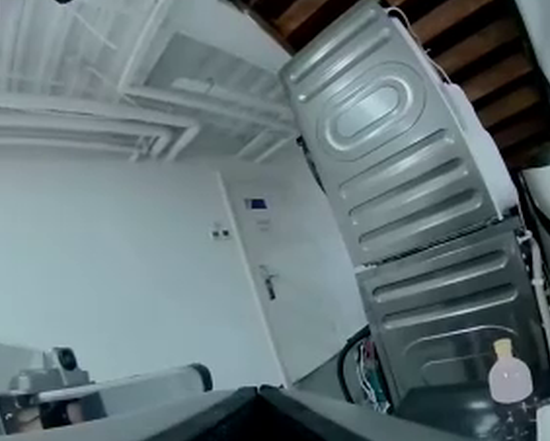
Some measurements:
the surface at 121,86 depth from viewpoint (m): 1.56
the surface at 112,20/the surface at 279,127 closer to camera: surface at 112,20
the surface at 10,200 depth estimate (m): 1.46
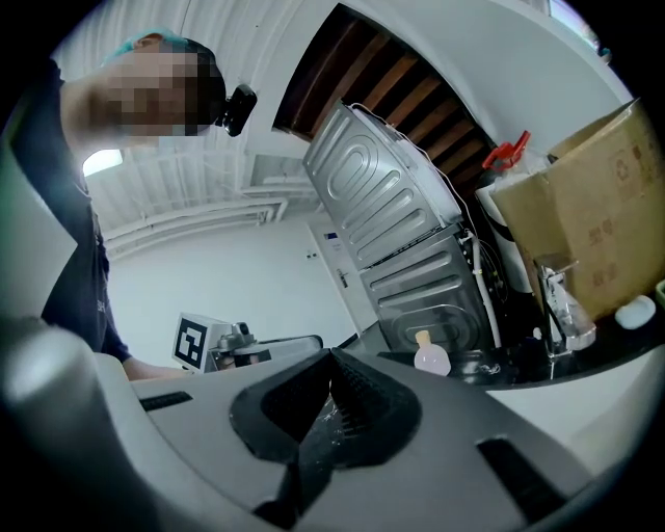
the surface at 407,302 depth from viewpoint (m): 0.66
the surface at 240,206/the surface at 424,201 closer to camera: surface at 424,201
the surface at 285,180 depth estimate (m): 1.72
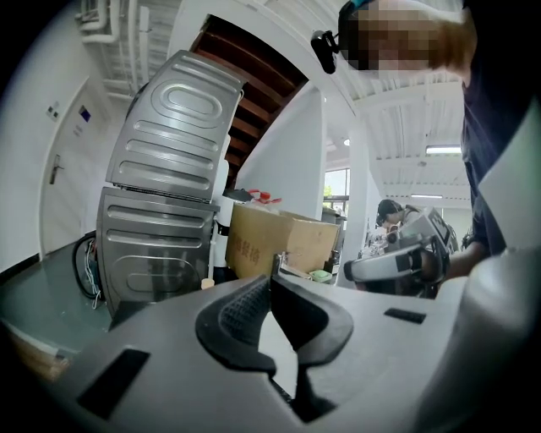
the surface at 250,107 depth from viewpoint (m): 1.27
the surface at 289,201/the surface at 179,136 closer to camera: surface at 179,136
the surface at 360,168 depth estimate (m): 1.48
